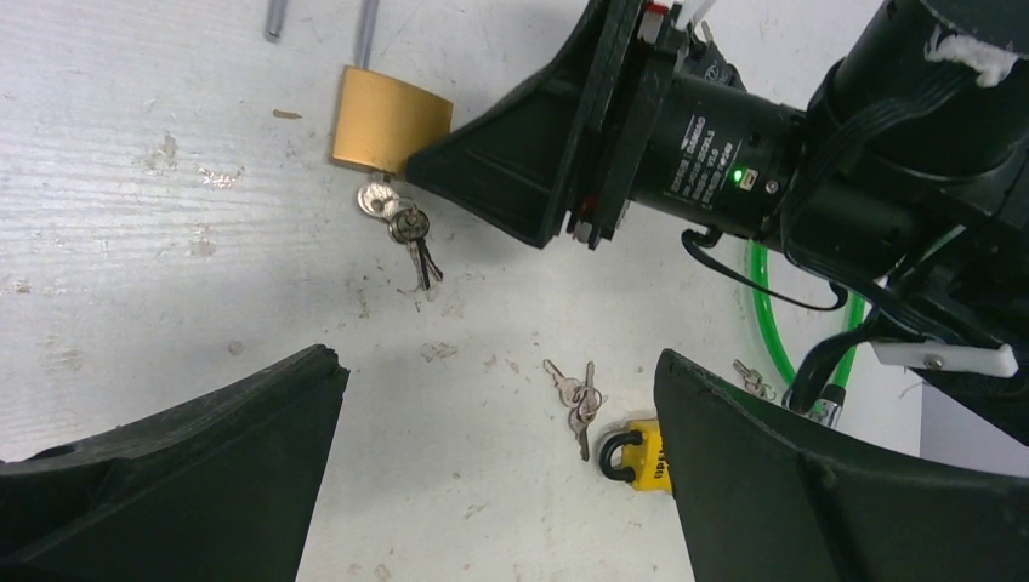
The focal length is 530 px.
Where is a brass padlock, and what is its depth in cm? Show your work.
Position in the image: (394, 118)
Opposite edges: (378, 169), (401, 82)
Apparent size = √((401 − 378)² + (169 − 82)²) = 90 px
Actual size ≈ 4.5 cm
Depth = focal length × actual size ÷ apparent size = 530 × 4.5 ÷ 90 = 26.5 cm
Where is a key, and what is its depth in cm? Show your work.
Position in the image: (409, 223)
Opposite edges: (399, 210), (440, 280)
Apparent size = √((440 − 399)² + (280 − 210)²) = 81 px
Actual size ≈ 4.4 cm
Depth = focal length × actual size ÷ apparent size = 530 × 4.4 ÷ 81 = 28.8 cm
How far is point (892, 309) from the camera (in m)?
0.185
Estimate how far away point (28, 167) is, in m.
0.197
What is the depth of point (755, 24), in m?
0.423
